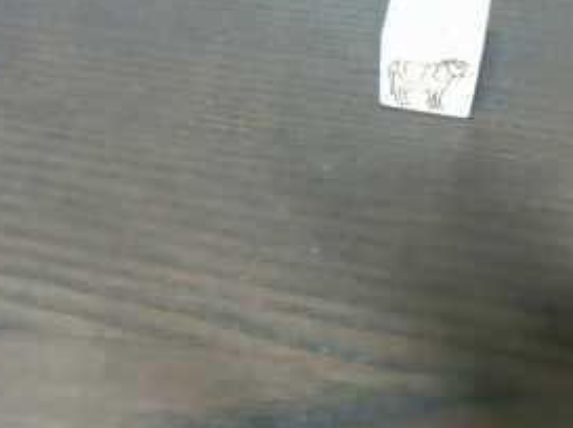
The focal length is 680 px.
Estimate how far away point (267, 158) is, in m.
0.219
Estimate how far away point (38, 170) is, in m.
0.215
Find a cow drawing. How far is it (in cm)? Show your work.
Pixel: (412, 76)
Endpoints: (389, 83), (450, 83)
Size in the image = 450 - 389 = 61 px
Physical size: about 2.0 cm
Distance = focal length * physical size / size in the image = 680 * 2.0 / 61 = 22.3 cm
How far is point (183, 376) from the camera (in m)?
0.189
